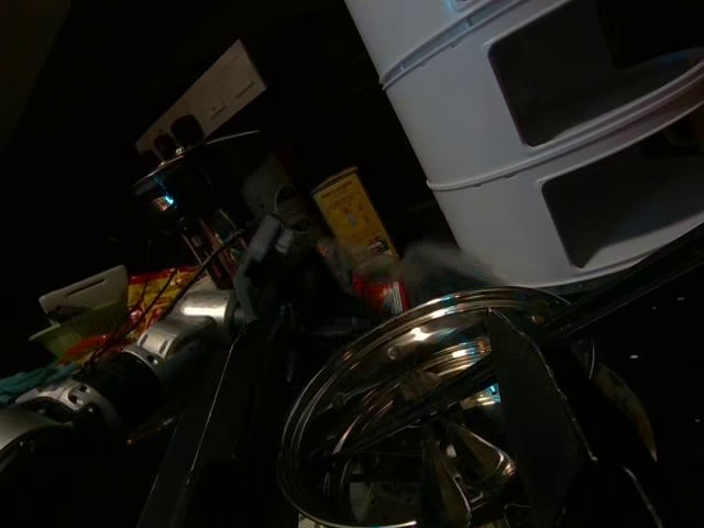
[request] Find the distance between pixel (424, 50) and pixel (354, 260).
[A] 31 cm
[B] 15 cm
[reply] [A] 31 cm
[request] depth of pixel (162, 200)
[A] 33 cm
[B] 69 cm
[C] 48 cm
[reply] [C] 48 cm
[request] From the camera's point of view, is pixel (646, 250) or pixel (193, 307) farther away?
[A] pixel (646, 250)
[B] pixel (193, 307)
[reply] [B] pixel (193, 307)
[request] distance camera pixel (226, 421)
[A] 7 cm
[B] 3 cm
[reply] [A] 7 cm
[request] How far does the camera sit from pixel (424, 50)?
[A] 32 cm
[B] 18 cm
[reply] [A] 32 cm
